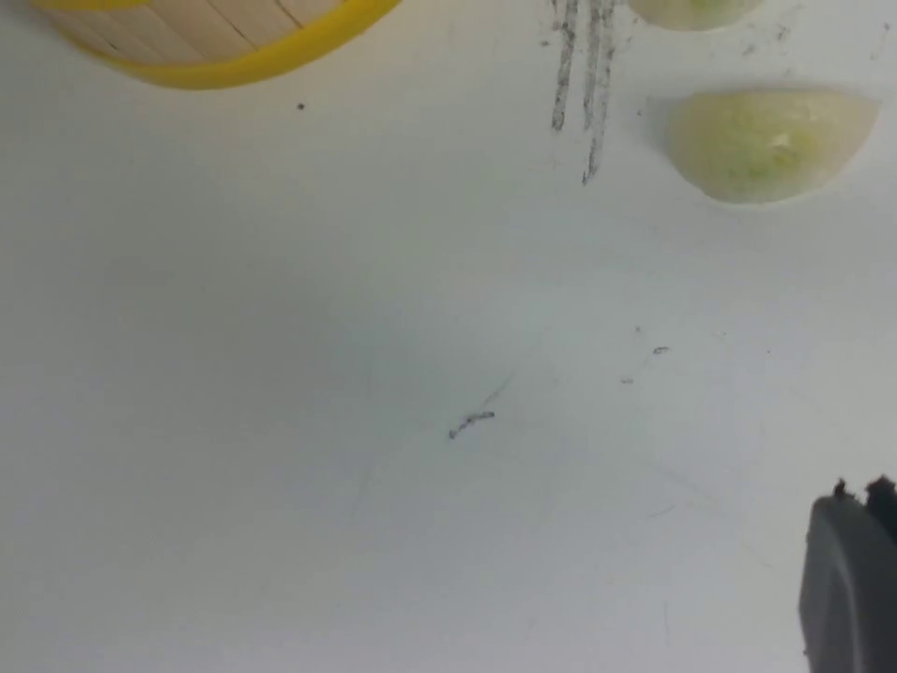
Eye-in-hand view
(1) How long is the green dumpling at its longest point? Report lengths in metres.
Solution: approximately 0.054 metres
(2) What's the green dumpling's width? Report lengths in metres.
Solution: approximately 0.032 metres
